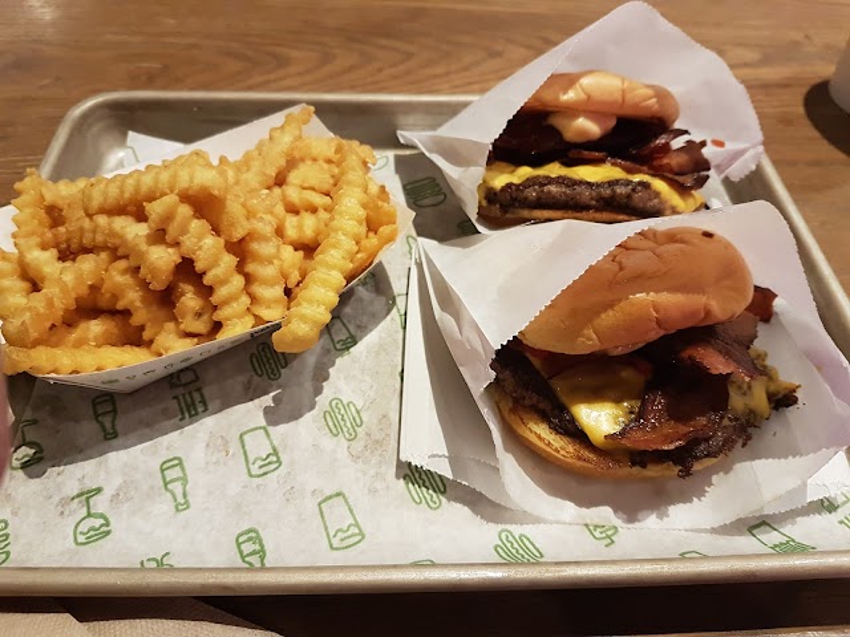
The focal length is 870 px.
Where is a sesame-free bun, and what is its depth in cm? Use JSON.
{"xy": [644, 293], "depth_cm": 35.6}
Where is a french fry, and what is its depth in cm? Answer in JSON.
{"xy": [328, 262], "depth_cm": 36.0}
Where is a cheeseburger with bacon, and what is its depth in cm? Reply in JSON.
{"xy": [644, 360], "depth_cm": 38.2}
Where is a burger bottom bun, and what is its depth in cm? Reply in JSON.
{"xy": [575, 447], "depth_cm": 37.0}
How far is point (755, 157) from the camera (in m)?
0.486
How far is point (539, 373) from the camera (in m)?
0.381
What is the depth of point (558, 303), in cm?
36.5
